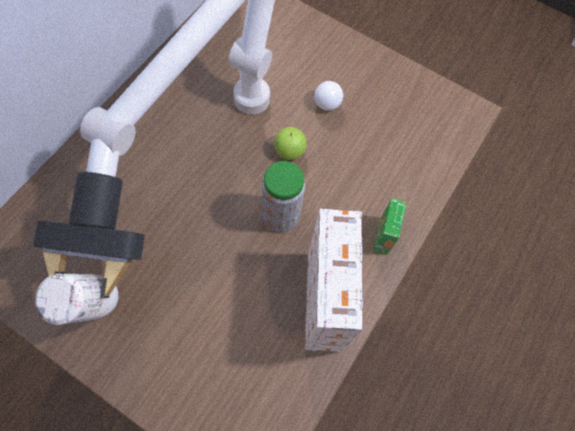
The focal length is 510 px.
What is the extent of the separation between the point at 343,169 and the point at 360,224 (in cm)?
28.5

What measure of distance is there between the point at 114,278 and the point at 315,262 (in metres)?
0.29

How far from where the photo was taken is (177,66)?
0.78 meters

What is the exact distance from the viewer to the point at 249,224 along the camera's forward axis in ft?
3.07

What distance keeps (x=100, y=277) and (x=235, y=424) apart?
312 millimetres

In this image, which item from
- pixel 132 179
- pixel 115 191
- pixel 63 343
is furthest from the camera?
pixel 132 179

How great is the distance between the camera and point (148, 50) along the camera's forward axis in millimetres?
1059

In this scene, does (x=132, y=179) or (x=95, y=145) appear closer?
(x=95, y=145)

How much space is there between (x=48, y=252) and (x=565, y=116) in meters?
1.91

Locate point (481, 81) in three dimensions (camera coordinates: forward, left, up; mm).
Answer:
(2012, -761, 528)

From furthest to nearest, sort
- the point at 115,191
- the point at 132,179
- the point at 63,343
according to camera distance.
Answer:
the point at 132,179, the point at 63,343, the point at 115,191

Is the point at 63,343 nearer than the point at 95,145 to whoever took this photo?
No

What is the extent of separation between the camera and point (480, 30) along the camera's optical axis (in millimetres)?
2115

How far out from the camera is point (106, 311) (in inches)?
30.92

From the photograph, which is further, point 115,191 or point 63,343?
point 63,343

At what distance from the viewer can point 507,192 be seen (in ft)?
5.99

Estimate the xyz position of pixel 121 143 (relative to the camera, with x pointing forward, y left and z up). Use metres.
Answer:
(0.782, 0.253, 0.110)

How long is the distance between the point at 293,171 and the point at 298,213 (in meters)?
0.10

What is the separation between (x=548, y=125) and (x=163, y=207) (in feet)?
5.29

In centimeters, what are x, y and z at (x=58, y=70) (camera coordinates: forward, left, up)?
(86.7, 38.7, 24.6)

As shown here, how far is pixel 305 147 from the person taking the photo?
0.96 m

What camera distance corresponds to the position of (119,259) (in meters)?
0.75

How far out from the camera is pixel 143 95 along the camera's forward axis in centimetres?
76.9
